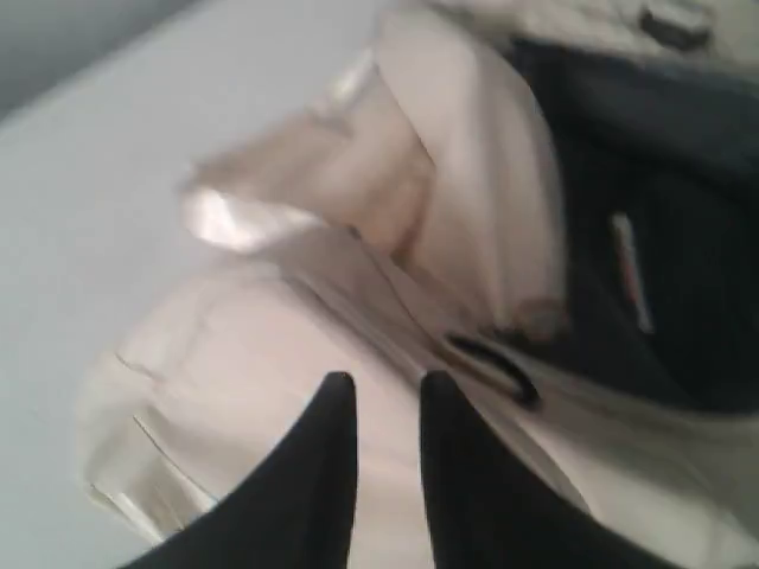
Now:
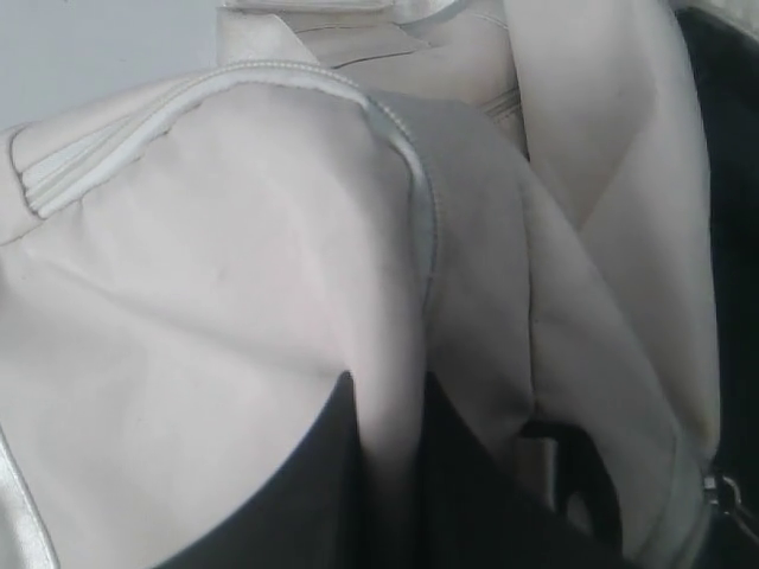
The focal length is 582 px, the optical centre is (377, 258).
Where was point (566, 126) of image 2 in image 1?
[438, 129]
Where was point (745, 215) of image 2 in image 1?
[610, 132]
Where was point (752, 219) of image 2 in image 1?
[616, 134]
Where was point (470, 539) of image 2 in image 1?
on the gripper
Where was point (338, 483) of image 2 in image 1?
on the gripper
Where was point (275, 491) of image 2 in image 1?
on the gripper
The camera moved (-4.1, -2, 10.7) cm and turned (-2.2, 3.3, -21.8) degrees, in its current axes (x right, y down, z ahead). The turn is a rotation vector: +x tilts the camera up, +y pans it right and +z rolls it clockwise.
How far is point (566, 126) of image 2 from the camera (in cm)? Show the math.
Match in image 1: (438, 129)
Lens distortion: small
With the camera's turn undone = (438, 129) rotated by (2.2, -3.3, 21.8) degrees = (453, 133)
Shift in x = 453 - 566 = -113 px
Pixels from centre = 453 - 377 = 76 px
Depth = (focal length * move right - pixels from centre * move ahead) / shift = (582 * (-4.1) - 76 * 10.7) / (-113) = (-2386.2 - 813.2) / (-113) = -3199.4 / (-113) = 28.3 cm
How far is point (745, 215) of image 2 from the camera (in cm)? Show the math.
Match in image 1: (610, 132)
Lens distortion: small
With the camera's turn undone = (610, 132) rotated by (2.2, -3.3, 21.8) degrees = (607, 200)
Shift in x = 607 - 745 = -138 px
Pixels from centre = 607 - 377 = 230 px
Depth = (focal length * move right - pixels from centre * move ahead) / shift = (582 * (-4.1) - 230 * 10.7) / (-138) = (-2386.2 - 2461) / (-138) = -4847.2 / (-138) = 35.1 cm
